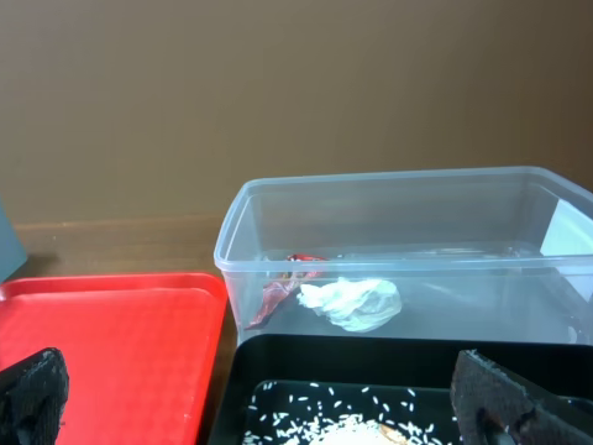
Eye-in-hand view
To line up with the black tray near (384, 366), the gripper must shift right.
To be level with the black tray near (384, 366), the gripper must still advance 16 cm.
The axial distance from the jaws to the red tray near (132, 325) is 25 cm.
Aligning the TCP with the red tray near (132, 325) requires a shift to the left.
